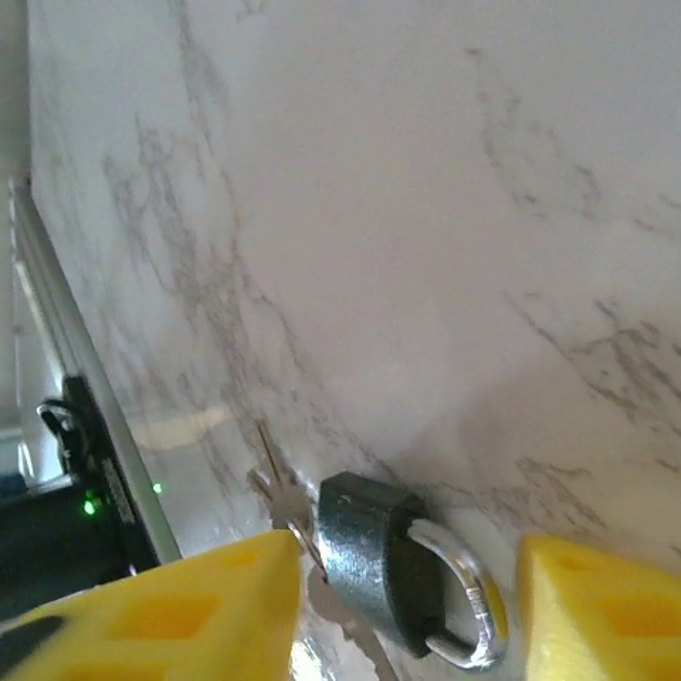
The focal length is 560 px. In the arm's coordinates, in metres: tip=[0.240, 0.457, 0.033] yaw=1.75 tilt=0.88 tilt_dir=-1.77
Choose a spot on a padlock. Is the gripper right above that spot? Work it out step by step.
Padlock: at (382, 546)
Going straight down, the gripper lands at: (482, 527)
Error right in the image ≈ -0.015 m
Error up in the image ≈ -0.005 m
Image right, in the arm's axes = (cos(yaw), sin(yaw)) = (cos(1.75), sin(1.75)) = (-0.178, 0.984)
Image up, in the arm's axes = (-sin(yaw), cos(yaw)) = (-0.984, -0.178)
Move = error right × image right + error up × image up = -0.015 × (-0.178, 0.984) + (-0.005) × (-0.984, -0.178) = (0.008, -0.014) m
New position = tip + move = (0.240, 0.457) + (0.008, -0.014) = (0.248, 0.443) m
Length of the move = √(0.008² + (-0.014)²) = 0.016 m
Lined up (within 0.02 m)? 0.016 < 0.02, so yes
